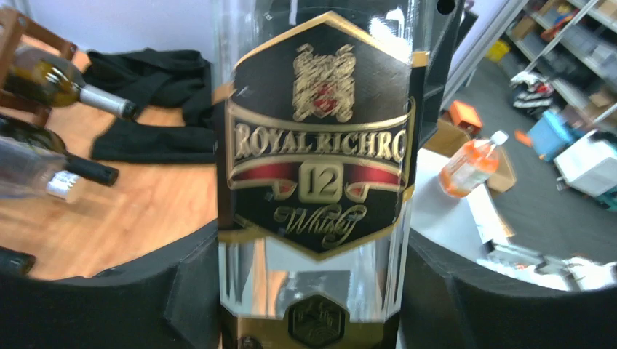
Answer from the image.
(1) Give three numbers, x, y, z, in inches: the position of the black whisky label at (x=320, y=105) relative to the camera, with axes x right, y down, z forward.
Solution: (0.1, -0.8, 3.5)
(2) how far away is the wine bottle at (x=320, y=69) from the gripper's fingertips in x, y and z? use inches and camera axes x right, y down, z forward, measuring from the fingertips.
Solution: (0.1, -1.9, -2.4)
